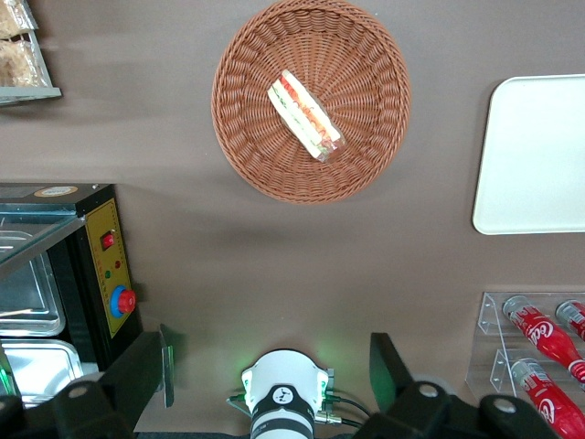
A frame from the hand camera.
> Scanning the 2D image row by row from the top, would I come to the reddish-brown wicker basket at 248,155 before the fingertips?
yes
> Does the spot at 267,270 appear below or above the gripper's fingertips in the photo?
above
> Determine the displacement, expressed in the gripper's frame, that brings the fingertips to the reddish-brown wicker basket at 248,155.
left by 6.1 cm / up by 9.3 cm / forward by 43.3 cm
